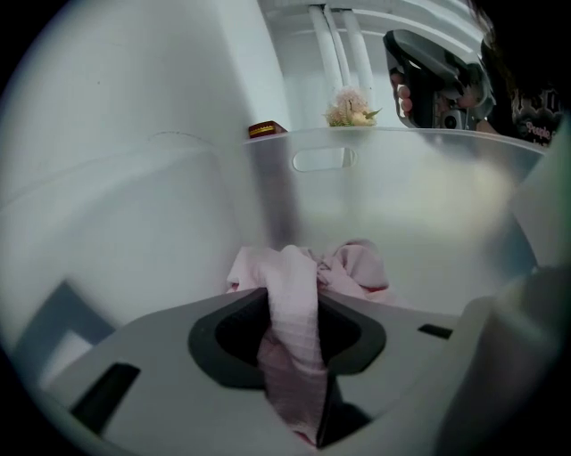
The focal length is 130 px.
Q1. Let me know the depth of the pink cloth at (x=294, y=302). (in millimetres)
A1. Its depth is about 81 millimeters.

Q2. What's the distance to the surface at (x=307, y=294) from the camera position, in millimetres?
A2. It's roughly 82 millimeters from the lens.

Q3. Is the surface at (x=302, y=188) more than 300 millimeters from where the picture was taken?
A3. nope

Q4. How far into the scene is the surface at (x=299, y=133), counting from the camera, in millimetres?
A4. The camera is 143 millimeters from the surface at (x=299, y=133).

